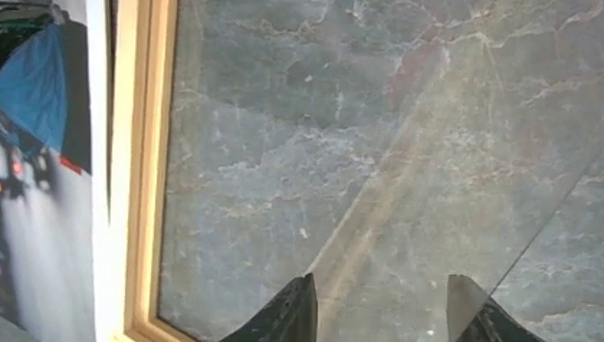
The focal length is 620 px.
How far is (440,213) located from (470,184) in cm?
1.9

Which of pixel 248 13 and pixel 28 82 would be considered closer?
pixel 248 13

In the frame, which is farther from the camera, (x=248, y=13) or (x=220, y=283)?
(x=220, y=283)

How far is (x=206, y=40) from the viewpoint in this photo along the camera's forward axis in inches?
12.79

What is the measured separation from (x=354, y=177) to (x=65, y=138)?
211 millimetres

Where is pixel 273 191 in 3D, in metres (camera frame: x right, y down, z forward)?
(-0.013, 0.011, 0.315)

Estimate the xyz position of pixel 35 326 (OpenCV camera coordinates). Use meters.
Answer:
(-0.194, 0.116, 0.480)

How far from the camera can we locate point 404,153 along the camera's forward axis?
0.265 metres

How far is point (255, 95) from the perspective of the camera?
1.023 ft

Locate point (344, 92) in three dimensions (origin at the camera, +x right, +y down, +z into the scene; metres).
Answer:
(0.020, -0.034, 0.279)

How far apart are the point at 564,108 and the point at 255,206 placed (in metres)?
0.165

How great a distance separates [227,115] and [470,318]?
0.232 metres

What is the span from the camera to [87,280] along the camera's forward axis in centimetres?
42.9

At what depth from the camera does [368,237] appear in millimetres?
283

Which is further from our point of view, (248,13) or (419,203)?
(248,13)

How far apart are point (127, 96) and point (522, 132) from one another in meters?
0.207

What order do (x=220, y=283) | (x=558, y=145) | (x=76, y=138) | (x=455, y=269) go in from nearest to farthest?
(x=558, y=145)
(x=455, y=269)
(x=220, y=283)
(x=76, y=138)

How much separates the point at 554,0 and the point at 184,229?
233mm

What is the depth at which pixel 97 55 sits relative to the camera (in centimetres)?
37.5

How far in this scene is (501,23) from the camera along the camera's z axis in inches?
9.07

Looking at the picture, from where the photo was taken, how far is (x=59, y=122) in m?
0.409

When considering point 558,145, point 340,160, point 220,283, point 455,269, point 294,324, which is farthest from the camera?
point 220,283

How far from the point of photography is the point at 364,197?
28.2 cm
